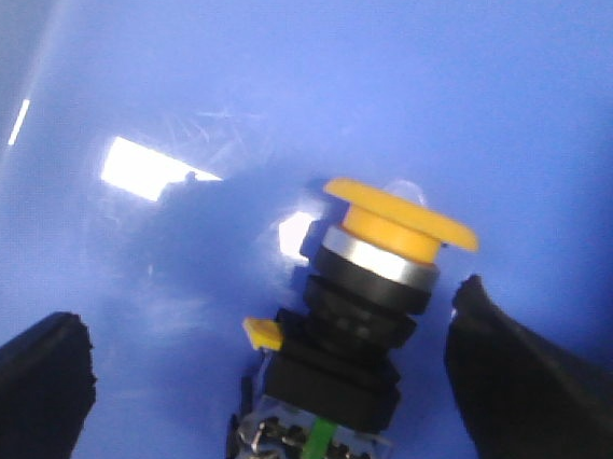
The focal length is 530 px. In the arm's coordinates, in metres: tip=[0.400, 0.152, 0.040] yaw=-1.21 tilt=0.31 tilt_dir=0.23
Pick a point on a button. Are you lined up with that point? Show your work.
Button: pixel (319, 441)
Spot straight below the gripper: (266, 371)
Gap right in the picture ~ 0.012 m
Gap up in the picture ~ -0.015 m
Picture right, in the arm's axes = (cos(yaw), sin(yaw)) = (cos(-1.21), sin(-1.21)) = (0.353, -0.936)
Picture up, in the arm's axes = (-sin(yaw), cos(yaw)) = (0.936, 0.353)
Move = gap right * picture right + gap up * picture up = 0.012 * (0.353, -0.936) + (-0.015) * (0.936, 0.353) = (-0.010, -0.017) m
Target = tip + move = (0.400, 0.152) + (-0.010, -0.017) = (0.390, 0.135) m
Length of the move = sqrt((-0.010)**2 + (-0.017)**2) = 0.01972 m
Lined up (within 0.02 m)? 0.01972 < 0.02, so yes
